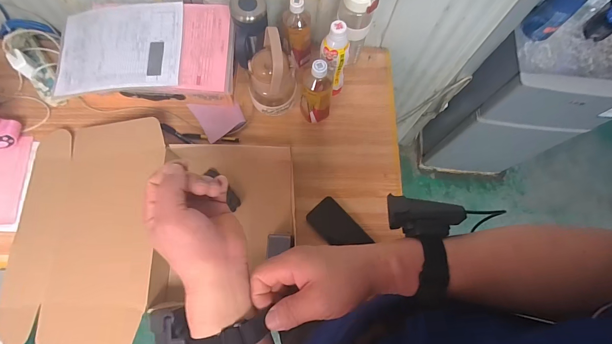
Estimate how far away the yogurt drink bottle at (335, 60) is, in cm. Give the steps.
Endpoints: (338, 20), (333, 95)
Physical size ≈ 17.4 cm
Apparent size = √((338 - 333)² + (95 - 20)²) = 75 px
Focal length ≈ 300 px
Distance from the camera = focal length × physical size / apparent size = 300 × 17.4 / 75 = 69.6 cm
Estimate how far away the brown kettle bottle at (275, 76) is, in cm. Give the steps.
Endpoints: (270, 26), (274, 115)
Physical size ≈ 20.4 cm
Apparent size = √((274 - 270)² + (115 - 26)²) = 89 px
Distance from the camera = focal length × physical size / apparent size = 300 × 20.4 / 89 = 68.8 cm
